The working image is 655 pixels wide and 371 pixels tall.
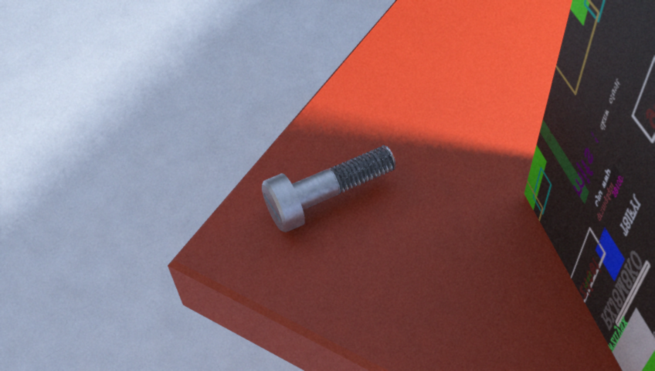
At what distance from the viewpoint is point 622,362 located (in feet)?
0.685

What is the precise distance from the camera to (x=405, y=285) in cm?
23.3

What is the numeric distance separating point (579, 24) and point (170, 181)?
3.198ft

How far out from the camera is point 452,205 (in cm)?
25.4

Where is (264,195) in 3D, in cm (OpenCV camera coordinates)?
(-2.2, 0.3, 24.9)

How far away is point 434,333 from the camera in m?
0.222

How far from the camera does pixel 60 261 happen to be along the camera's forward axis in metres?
1.028

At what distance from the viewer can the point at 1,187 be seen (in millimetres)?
1124

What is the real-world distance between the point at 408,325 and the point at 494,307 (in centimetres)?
2.8

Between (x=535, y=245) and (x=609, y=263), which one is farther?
(x=535, y=245)

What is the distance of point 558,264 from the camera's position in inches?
9.27

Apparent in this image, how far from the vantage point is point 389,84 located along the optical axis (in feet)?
0.968

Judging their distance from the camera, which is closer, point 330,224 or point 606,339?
point 606,339

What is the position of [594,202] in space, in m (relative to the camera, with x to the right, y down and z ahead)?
(0.076, 0.005, 0.205)

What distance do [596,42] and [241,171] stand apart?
3.140 feet

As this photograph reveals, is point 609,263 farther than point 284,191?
No

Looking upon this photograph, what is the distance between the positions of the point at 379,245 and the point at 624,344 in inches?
3.19
